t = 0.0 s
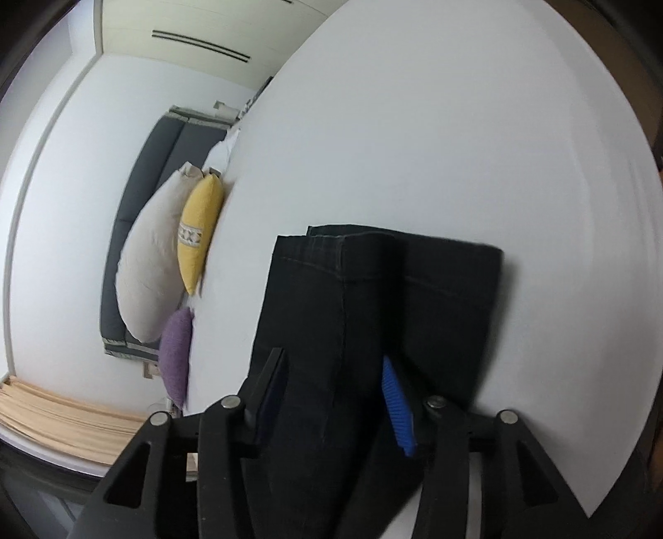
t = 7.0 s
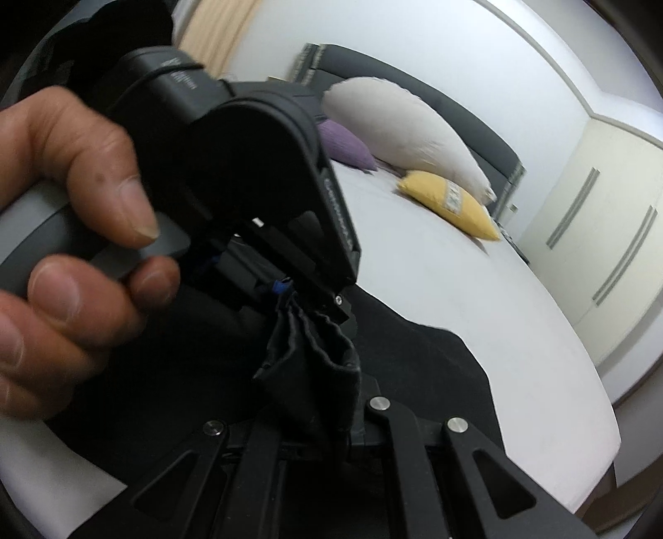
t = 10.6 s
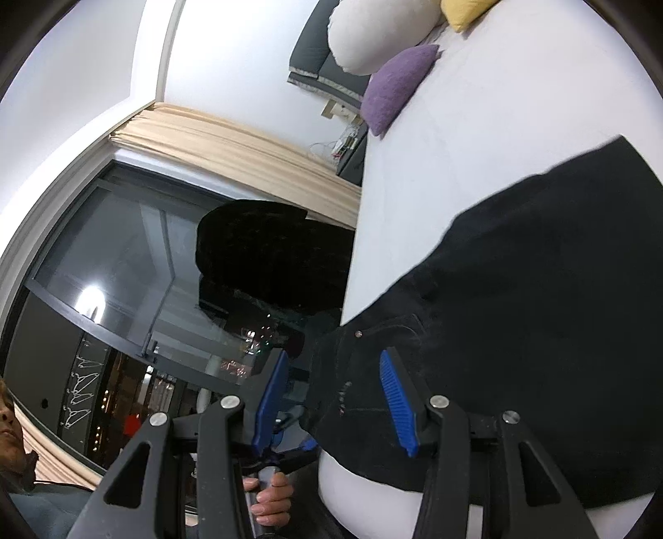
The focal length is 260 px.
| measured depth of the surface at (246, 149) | 166.2 cm |
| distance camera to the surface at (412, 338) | 26.9 cm |
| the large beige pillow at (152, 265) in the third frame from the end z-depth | 104.0 cm |
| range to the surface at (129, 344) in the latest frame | 97.7 cm |
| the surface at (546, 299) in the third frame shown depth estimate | 13.5 cm |
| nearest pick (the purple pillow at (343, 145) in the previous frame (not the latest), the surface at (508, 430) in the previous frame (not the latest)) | The surface at (508, 430) in the previous frame (not the latest) |
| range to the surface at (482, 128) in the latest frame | 26.8 cm |
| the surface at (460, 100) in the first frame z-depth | 12.5 cm |
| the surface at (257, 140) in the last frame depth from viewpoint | 173.7 cm |
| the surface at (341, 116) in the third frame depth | 159.7 cm |
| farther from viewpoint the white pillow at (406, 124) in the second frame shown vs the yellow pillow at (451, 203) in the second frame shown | The white pillow |
